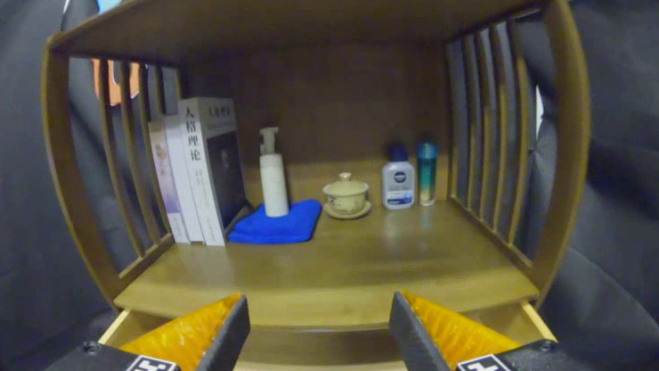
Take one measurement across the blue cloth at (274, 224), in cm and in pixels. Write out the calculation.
True size: about 14.3 cm
Edge pixels: (232, 229), (317, 219)
Size in pixels = sqrt((317 - 232)^2 + (229 - 219)^2) = 86 px
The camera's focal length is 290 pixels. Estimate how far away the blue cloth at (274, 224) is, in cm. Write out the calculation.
Distance from the camera = focal length * true size / size in pixels = 290 * 14.3 / 86 = 48.2 cm
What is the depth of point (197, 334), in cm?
9.8
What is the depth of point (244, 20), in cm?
29.6
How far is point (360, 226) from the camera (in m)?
0.474
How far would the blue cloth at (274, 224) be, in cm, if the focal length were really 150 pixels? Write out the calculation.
Distance from the camera = focal length * true size / size in pixels = 150 * 14.3 / 86 = 24.9 cm
